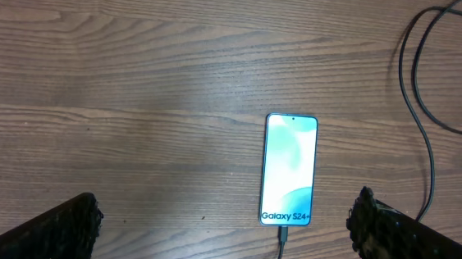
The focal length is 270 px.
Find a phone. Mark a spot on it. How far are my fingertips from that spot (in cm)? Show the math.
Where the fingertips would meet: pixel (226, 208), depth ~ 9.5 cm
Phone: pixel (291, 129), depth ~ 37.8 cm
Forward = object depth - fingertip depth = 37.8 - 9.5 = 28.3 cm
Right of the fingertips ~ 8.9 cm
Down from the fingertips ~ -1.2 cm
Distance = sqrt(forward**2 + right**2 + down**2) = sqrt(28.3**2 + 8.9**2 + (-1.2)**2) = 29.7 cm
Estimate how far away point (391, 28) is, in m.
0.41
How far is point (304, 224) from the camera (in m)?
0.38
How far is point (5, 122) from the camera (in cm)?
33.2
